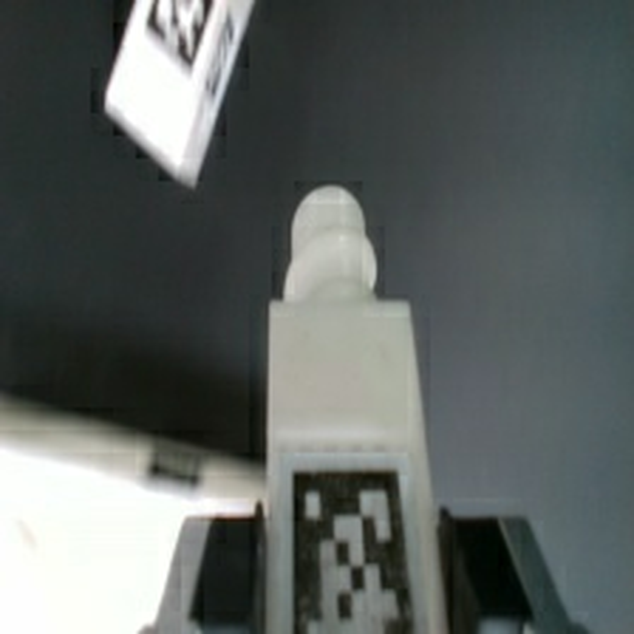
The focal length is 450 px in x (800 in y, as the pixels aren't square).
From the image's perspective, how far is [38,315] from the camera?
19.8 centimetres

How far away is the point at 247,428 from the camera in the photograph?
0.679 ft

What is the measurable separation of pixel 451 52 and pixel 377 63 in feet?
0.110

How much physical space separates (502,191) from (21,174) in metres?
0.215

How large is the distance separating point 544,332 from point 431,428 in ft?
0.196

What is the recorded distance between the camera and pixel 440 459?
0.701ft

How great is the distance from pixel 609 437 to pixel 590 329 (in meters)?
0.032

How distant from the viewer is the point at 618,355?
0.711ft

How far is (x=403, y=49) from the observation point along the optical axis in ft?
0.662

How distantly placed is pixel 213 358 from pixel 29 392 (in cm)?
8.2

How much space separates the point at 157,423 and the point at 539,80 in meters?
0.196

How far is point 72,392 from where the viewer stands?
0.659 ft

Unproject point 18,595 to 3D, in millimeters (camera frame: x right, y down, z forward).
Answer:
(-137, 72, 202)

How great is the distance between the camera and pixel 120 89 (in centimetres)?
17.0

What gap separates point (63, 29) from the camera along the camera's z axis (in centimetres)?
19.3

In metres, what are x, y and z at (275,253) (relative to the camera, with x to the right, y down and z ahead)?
(-0.021, -0.015, 0.203)

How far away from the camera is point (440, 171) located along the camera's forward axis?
0.206 meters

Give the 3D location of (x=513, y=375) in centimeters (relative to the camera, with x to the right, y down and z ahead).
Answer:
(9.2, 1.7, 21.4)
